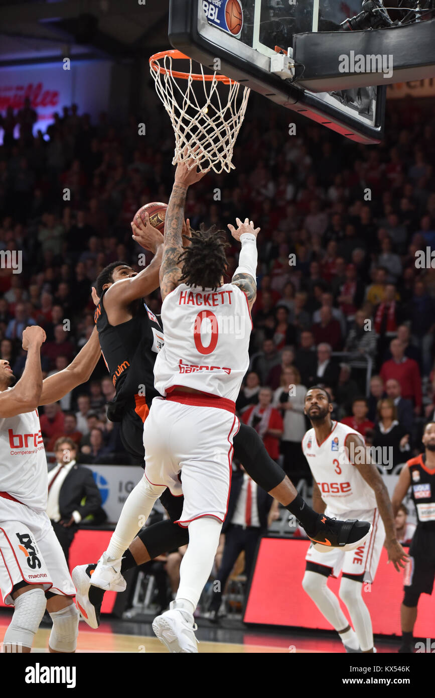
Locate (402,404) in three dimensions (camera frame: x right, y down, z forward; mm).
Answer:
(2390, 724, 10984)

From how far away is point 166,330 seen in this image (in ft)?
16.1

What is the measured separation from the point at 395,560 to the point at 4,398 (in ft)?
12.3

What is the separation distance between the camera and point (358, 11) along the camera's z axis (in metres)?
6.11

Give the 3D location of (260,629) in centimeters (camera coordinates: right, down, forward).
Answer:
(50, 326, 984)

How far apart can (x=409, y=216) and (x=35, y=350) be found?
930cm

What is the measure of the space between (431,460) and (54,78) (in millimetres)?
15215

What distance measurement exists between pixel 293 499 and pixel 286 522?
539 cm

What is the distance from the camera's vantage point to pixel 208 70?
21.5ft

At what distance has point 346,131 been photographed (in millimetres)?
6172

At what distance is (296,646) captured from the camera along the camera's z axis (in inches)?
343

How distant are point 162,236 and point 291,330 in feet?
24.0

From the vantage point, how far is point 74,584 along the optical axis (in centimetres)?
552

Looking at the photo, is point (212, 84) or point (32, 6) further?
point (32, 6)

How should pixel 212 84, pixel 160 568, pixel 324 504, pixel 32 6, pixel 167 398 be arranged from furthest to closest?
1. pixel 32 6
2. pixel 160 568
3. pixel 324 504
4. pixel 212 84
5. pixel 167 398

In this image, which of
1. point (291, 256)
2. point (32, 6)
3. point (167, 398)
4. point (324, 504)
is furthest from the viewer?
point (32, 6)

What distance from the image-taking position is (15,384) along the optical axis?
562 centimetres

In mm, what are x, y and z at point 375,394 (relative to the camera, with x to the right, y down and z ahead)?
(2112, 607, 11344)

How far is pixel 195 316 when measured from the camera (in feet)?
15.8

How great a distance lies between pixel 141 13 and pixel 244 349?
50.2ft

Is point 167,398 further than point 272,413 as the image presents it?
No

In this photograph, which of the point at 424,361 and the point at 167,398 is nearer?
the point at 167,398

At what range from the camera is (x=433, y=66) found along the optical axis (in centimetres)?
505
